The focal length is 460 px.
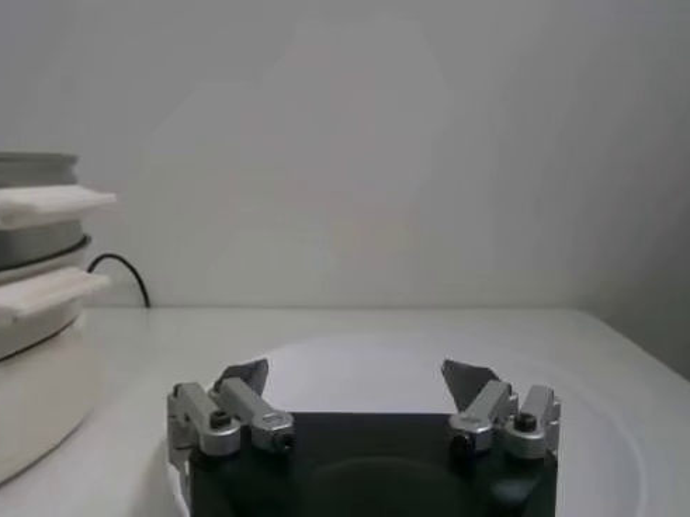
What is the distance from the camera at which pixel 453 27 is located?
0.576 metres

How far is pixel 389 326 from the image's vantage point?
0.591 m

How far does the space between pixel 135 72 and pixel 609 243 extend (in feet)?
2.238

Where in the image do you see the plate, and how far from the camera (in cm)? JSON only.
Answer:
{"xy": [345, 358], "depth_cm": 44.8}

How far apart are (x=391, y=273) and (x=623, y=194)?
0.323 meters

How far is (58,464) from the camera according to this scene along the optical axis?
32.9 centimetres

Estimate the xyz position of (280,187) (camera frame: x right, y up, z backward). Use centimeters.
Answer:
(-8.9, 9.7, -63.3)

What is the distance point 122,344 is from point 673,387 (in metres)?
0.583

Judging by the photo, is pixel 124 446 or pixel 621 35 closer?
pixel 124 446

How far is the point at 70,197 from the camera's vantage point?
0.309 m

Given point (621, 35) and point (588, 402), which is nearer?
point (588, 402)

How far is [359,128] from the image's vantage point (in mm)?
610

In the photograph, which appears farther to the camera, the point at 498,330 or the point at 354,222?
the point at 354,222

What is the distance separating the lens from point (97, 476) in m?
0.315

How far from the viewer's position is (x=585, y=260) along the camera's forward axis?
63.5 cm

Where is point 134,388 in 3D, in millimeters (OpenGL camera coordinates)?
(-204, -126, -439)

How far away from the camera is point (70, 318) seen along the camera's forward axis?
1.172 feet

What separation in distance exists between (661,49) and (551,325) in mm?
365
